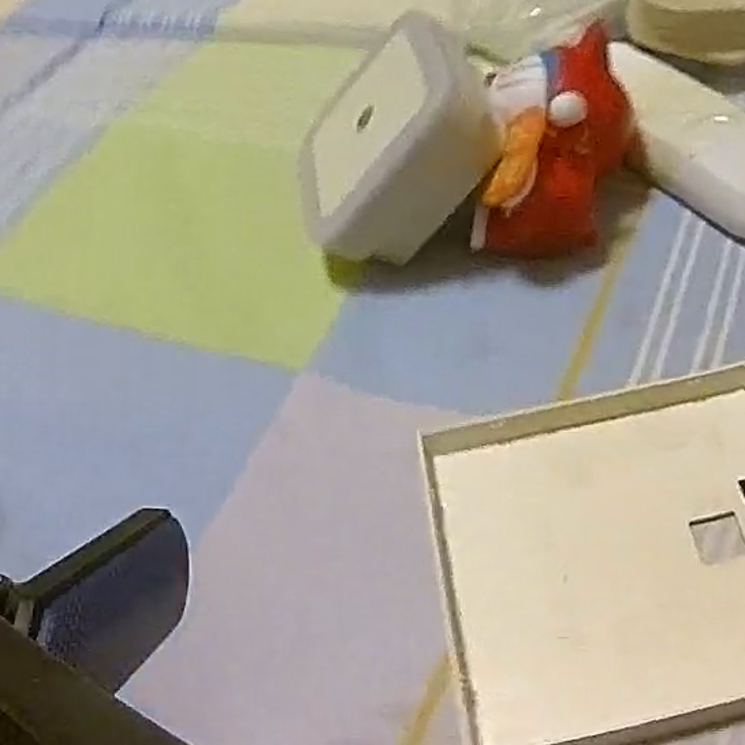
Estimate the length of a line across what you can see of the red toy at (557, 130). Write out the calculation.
True size ≈ 6.5 cm
Edges: (544, 257), (567, 42)
Apparent size = √((567 − 544)² + (257 − 42)²) = 216 px
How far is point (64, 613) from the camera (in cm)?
9.3
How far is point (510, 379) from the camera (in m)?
0.27
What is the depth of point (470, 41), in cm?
39.2
